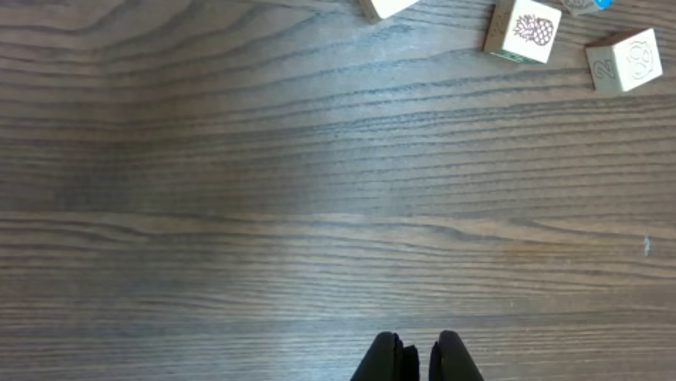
To pick up the pale patterned cube @ column 526, row 20, how wide is it across? 1.5 inches
depth from camera for the plain pale cube @ column 624, row 57 11.0 inches
Kindly provide the distance between the pale patterned cube @ column 526, row 20 and the plain pale cube @ column 624, row 57. 2.7 inches
